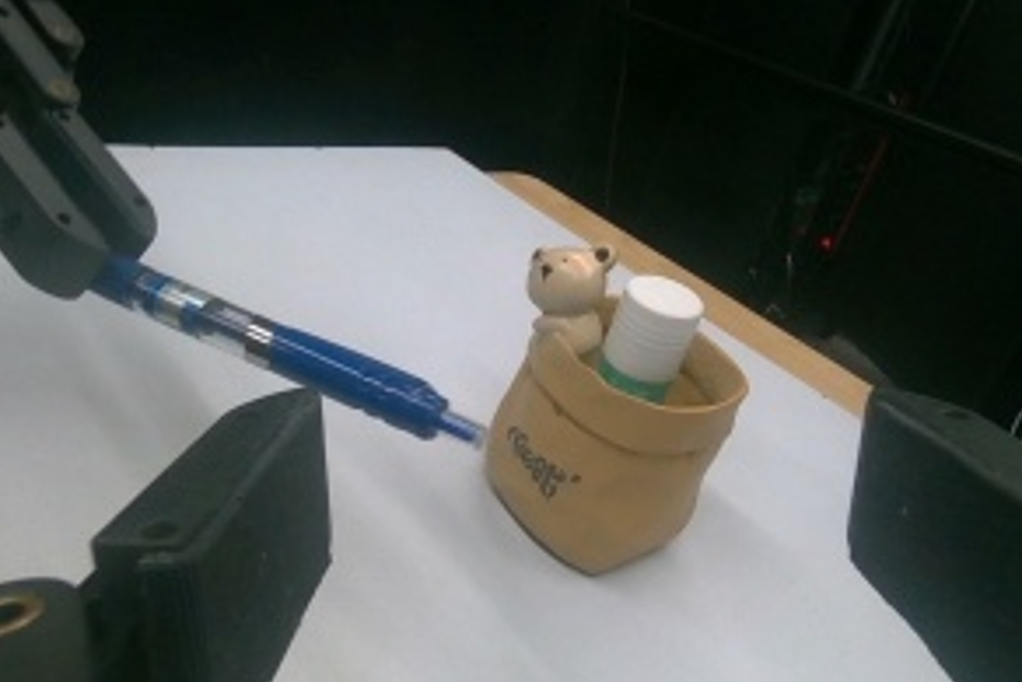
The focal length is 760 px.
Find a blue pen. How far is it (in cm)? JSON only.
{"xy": [365, 382], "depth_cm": 17.5}
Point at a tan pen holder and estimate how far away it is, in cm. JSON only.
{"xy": [600, 456], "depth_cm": 25.1}
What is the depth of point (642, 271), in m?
0.58
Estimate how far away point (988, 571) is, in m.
0.07
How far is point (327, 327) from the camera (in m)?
0.38
